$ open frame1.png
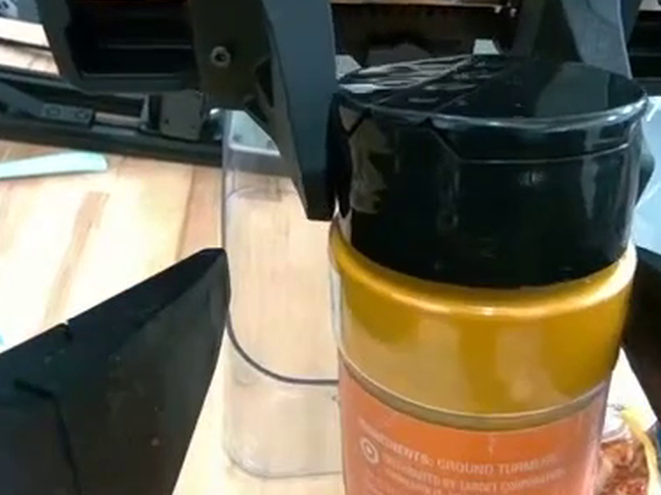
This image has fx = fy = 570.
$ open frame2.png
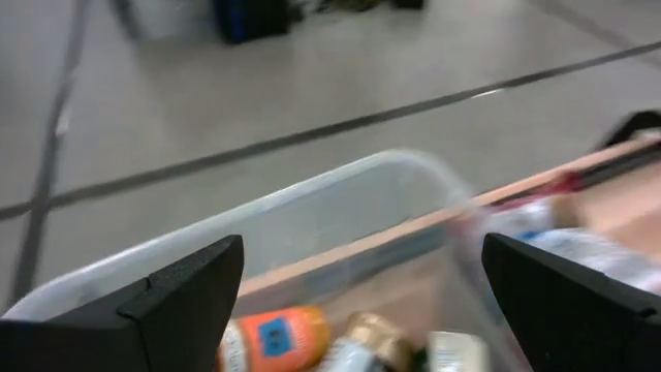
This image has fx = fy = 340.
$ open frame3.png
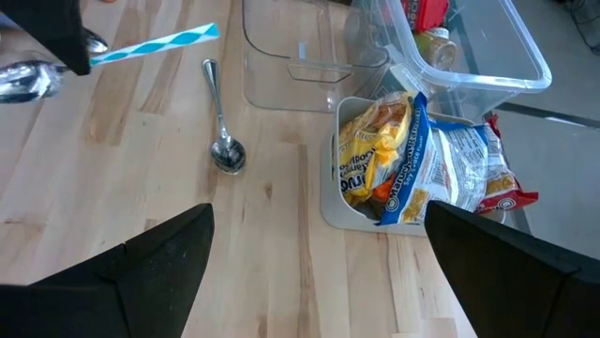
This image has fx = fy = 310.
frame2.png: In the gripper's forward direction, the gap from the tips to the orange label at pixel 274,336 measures 89 millimetres.
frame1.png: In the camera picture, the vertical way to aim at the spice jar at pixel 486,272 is up.
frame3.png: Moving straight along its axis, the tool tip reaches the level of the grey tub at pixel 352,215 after 181 millimetres.
